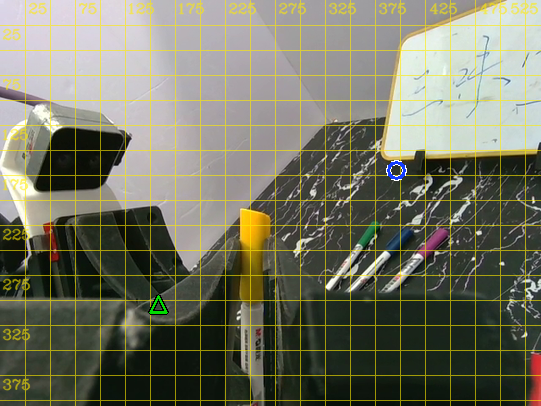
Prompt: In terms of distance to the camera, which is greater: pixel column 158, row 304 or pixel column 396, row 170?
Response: Pixel column 396, row 170.

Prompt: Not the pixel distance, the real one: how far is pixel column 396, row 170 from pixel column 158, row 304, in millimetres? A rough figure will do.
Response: 525 millimetres.

